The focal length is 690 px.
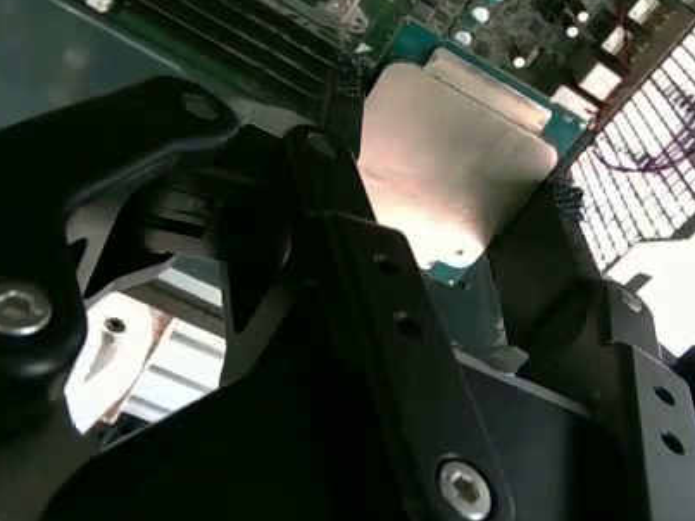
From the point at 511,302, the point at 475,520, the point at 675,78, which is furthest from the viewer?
the point at 675,78

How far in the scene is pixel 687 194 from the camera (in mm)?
228

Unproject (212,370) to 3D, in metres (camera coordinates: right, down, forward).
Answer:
(-0.096, 0.078, 0.510)

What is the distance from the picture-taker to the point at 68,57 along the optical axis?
0.310 m

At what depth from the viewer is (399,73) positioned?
0.428ft

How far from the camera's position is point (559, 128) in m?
0.136

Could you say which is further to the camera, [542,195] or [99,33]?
[99,33]

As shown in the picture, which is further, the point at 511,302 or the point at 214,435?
the point at 511,302

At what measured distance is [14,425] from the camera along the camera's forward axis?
66mm

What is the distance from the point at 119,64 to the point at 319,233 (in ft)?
0.874

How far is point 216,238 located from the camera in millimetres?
107

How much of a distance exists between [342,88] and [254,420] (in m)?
0.079

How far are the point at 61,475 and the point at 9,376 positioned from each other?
0.42 inches

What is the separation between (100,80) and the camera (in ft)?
1.021

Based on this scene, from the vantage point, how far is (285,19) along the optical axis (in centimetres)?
32.0

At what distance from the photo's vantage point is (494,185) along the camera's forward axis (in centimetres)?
14.5

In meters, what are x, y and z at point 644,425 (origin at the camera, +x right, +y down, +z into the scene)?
(0.036, 0.020, 0.083)

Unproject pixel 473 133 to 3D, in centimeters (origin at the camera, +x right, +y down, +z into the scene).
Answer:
(2.6, -2.6, 13.9)

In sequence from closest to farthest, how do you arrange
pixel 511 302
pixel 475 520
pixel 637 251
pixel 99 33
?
pixel 475 520 < pixel 511 302 < pixel 637 251 < pixel 99 33

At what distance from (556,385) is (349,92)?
0.066 m

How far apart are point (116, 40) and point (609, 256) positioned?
244 millimetres

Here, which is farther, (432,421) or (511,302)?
(511,302)

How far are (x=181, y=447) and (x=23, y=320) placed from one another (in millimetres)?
19
